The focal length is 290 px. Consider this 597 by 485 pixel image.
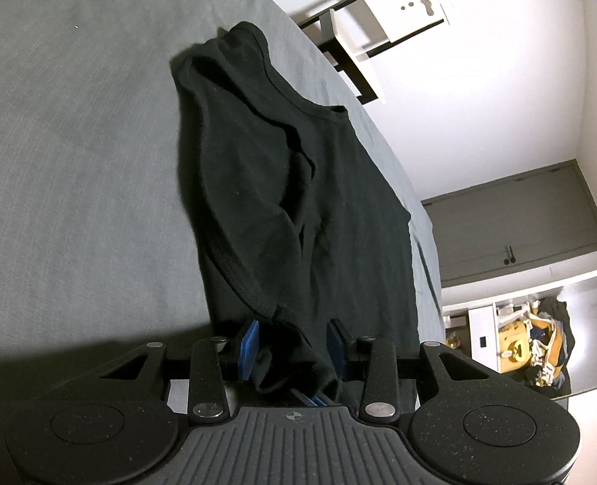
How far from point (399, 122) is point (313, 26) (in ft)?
2.965

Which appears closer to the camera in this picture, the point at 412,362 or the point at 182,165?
the point at 412,362

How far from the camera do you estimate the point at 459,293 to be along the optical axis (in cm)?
211.3

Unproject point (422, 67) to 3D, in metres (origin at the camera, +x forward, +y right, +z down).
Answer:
(1.379, 0.725, -1.032)

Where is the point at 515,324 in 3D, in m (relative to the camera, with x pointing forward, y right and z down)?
(1.450, 1.403, 0.506)

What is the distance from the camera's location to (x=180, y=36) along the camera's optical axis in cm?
13.6

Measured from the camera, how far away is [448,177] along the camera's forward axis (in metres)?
2.285

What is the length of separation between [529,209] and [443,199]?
0.851 metres

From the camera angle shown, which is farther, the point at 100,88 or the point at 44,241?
the point at 100,88

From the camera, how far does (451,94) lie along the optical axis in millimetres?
1523

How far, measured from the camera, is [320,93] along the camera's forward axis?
30.3cm

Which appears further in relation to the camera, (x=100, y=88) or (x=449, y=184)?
(x=449, y=184)

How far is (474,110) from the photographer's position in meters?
1.611

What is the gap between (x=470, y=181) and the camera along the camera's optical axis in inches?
90.51

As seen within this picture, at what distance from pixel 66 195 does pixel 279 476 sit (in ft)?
0.340

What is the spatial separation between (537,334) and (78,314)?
2117 millimetres

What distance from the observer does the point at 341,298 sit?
220mm

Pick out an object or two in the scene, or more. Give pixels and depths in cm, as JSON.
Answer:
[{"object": "black shirt", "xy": [290, 203], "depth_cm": 19.2}]
